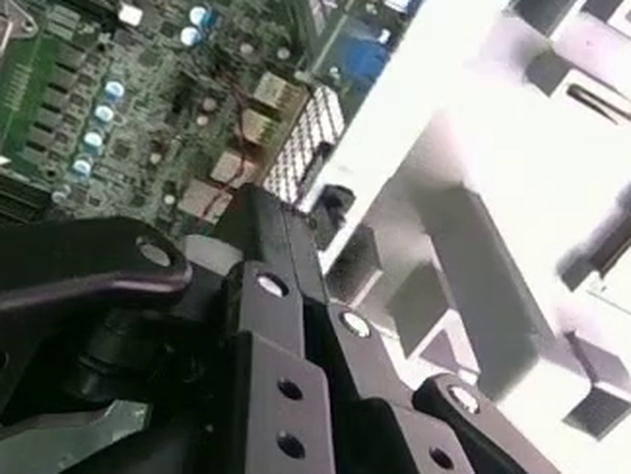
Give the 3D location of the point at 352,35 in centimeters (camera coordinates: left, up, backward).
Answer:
(-1.0, 5.7, -22.5)

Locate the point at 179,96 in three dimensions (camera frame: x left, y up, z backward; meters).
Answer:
(0.061, 0.062, -0.339)

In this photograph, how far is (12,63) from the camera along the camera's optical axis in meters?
0.328

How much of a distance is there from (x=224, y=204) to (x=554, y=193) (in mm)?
168

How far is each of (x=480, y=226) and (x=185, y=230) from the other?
0.139m

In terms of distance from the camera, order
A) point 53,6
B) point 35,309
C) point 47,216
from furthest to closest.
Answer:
point 47,216 → point 53,6 → point 35,309

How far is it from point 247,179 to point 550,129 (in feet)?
0.486

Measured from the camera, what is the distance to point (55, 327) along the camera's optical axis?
10.0 centimetres

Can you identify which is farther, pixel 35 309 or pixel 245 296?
pixel 245 296

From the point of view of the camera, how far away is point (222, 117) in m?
0.349

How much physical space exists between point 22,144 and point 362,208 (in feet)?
0.681

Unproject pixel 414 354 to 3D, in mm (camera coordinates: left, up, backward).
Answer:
(-48, -59, -393)

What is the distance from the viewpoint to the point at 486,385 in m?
0.287

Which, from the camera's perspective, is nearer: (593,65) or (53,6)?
(53,6)

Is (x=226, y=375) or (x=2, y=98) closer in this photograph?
(x=226, y=375)

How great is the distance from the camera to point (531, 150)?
38.6 cm

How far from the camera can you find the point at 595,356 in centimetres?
43.2

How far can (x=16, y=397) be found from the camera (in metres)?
0.102

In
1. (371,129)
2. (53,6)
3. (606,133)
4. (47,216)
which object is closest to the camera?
(371,129)

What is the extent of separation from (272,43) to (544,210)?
0.164 metres

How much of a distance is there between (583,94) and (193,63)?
0.557 feet

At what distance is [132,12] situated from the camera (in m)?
0.305

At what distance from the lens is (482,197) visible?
1.299 feet
